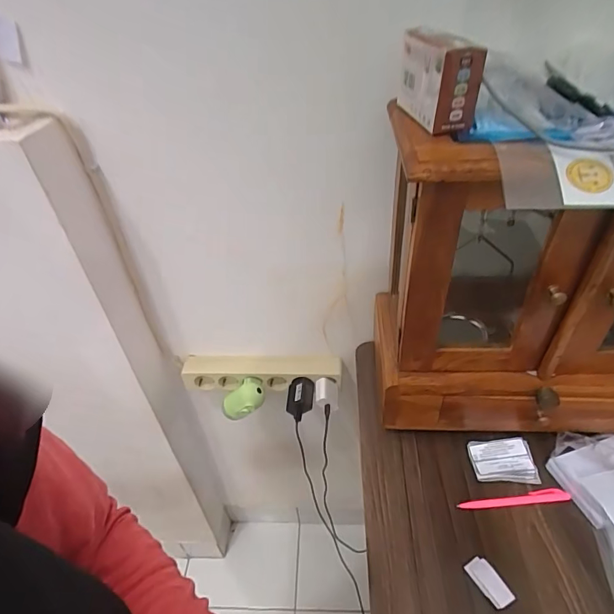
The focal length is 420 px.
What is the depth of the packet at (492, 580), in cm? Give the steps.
Opposite edges: (471, 559), (508, 606)
Real size: about 6.3 cm
Size in the image = sqrt((508 - 471)^2 + (606 - 559)^2) = 60 px
Distance = focal length * real size / size in the image = 420 * 6.3 / 60 = 44.1 cm
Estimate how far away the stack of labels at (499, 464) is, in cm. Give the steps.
Opposite edges: (470, 460), (533, 460)
Real size: about 8.3 cm
Size in the image = 533 - 470 = 63 px
Distance = focal length * real size / size in the image = 420 * 8.3 / 63 = 55.3 cm
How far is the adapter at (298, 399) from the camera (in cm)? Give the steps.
Opposite edges: (303, 377), (297, 421)
Real size: about 7.9 cm
Size in the image = sqrt((303 - 297)^2 + (421 - 377)^2) = 44 px
Distance = focal length * real size / size in the image = 420 * 7.9 / 44 = 75.4 cm
